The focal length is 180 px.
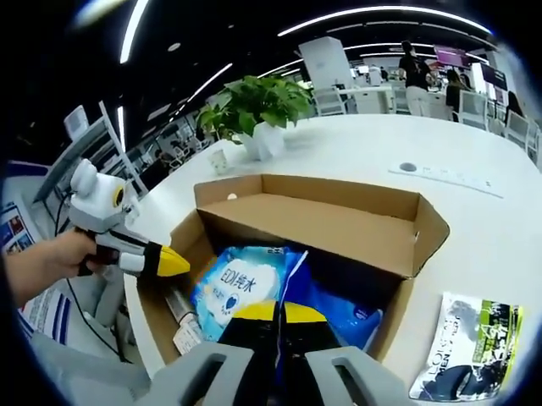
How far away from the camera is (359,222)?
0.629 ft

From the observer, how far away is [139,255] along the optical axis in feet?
0.50

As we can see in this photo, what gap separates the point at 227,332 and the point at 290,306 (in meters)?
0.04

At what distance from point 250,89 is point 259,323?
1.773 feet

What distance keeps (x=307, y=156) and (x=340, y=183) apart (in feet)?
0.91

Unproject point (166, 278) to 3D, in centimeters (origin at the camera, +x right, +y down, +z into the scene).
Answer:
(-18.4, 10.0, 23.9)

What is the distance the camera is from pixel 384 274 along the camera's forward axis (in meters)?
0.10

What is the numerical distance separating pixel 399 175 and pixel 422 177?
0.05 m

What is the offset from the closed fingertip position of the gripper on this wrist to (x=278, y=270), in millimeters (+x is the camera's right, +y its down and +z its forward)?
(-12, -11, 19)

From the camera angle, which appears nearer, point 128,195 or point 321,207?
point 321,207

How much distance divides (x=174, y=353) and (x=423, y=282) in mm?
269

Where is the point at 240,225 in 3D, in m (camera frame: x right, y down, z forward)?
(-0.041, 0.009, 0.191)

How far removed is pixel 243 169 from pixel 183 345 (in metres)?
0.57

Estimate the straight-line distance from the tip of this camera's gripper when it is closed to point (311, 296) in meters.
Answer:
0.02

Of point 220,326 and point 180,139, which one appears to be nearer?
point 220,326

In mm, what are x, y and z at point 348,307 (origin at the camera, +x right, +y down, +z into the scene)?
(57, 74, 126)

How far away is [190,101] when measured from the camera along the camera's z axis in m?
4.59

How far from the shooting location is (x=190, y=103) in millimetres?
4643

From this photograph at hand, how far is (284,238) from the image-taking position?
0.499 feet

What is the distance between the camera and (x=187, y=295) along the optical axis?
234mm

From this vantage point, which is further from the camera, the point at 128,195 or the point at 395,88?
the point at 395,88

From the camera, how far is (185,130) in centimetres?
491.2

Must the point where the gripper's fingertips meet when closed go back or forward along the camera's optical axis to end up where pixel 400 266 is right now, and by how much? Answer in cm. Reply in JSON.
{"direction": "back", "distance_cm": 3.1}

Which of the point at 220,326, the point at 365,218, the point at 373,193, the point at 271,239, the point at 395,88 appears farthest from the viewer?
the point at 395,88

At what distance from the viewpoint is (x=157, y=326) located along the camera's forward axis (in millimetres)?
133

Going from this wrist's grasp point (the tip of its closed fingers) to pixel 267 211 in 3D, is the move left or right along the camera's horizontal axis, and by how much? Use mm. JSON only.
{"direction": "left", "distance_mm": 27}

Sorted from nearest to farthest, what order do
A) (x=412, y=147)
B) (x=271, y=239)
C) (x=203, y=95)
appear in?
(x=271, y=239) → (x=412, y=147) → (x=203, y=95)
